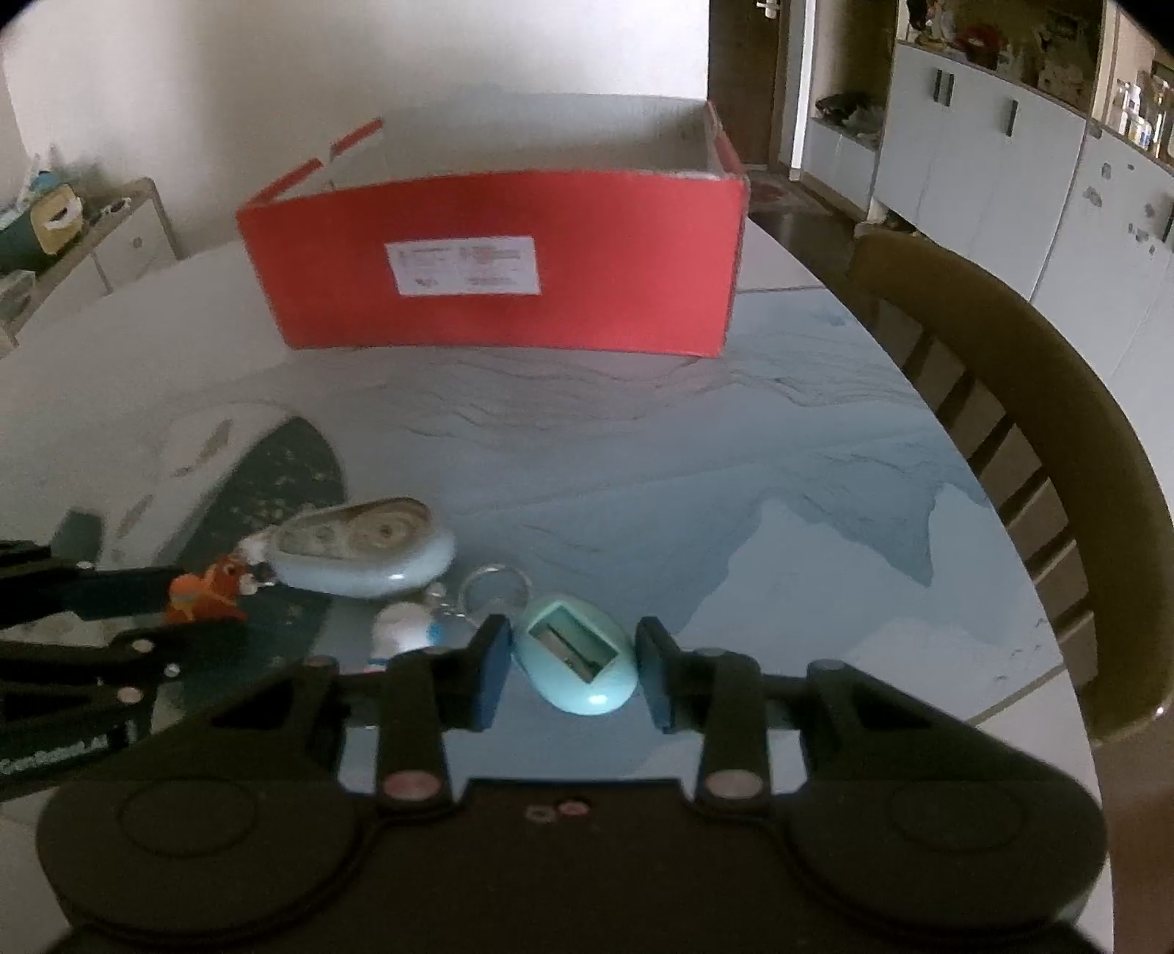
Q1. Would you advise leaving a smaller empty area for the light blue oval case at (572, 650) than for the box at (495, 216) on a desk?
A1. yes

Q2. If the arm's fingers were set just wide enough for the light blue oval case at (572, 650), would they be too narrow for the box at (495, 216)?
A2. yes

